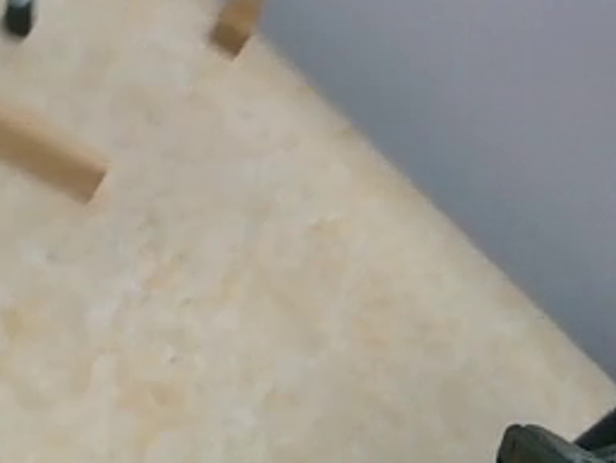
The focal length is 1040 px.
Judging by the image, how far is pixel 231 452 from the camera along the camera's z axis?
50.6 centimetres

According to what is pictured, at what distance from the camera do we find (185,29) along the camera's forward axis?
80.5cm

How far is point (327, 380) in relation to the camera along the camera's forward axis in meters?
0.593

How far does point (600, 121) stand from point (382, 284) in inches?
9.47

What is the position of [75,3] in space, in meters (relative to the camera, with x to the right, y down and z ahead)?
(-0.167, -0.161, 0.739)

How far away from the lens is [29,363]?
1.544 ft

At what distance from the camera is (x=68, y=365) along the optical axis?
0.483 meters

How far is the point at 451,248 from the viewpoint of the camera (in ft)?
2.619

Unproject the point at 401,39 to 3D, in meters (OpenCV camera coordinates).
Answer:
(0.075, -0.156, 0.884)

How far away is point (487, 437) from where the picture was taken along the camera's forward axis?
64.6 cm

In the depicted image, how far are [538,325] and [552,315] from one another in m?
0.087

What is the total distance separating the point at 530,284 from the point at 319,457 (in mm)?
382

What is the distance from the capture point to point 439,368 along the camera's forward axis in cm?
67.1

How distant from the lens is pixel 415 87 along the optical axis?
88.7cm

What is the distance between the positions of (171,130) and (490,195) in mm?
306

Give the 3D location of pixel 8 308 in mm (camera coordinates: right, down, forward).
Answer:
(-145, 37, 488)

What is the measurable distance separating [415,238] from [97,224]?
0.280 meters

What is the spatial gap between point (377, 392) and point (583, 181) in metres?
0.313
